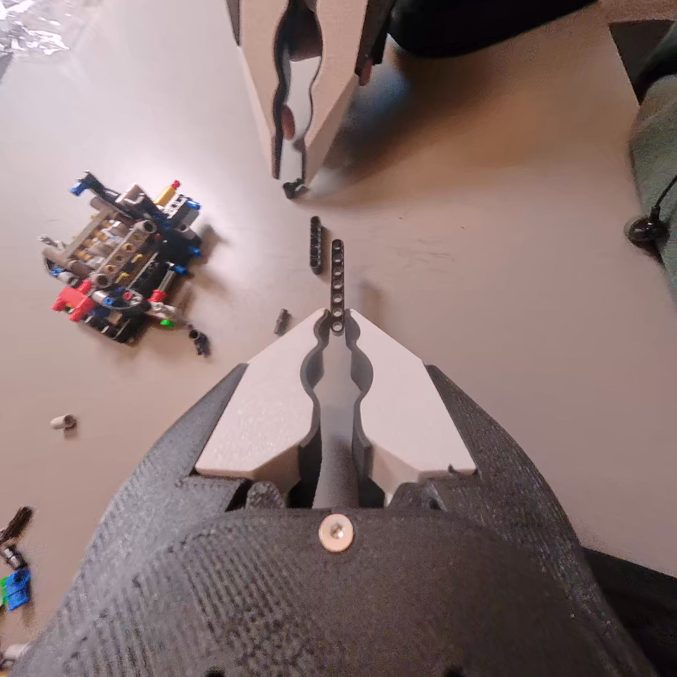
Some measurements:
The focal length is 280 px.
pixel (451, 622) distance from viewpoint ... 4 centimetres
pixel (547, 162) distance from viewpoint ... 19 centimetres
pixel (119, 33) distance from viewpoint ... 30 centimetres
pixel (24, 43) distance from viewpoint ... 31 centimetres
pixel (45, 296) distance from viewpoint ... 21 centimetres
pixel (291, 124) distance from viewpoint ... 21 centimetres
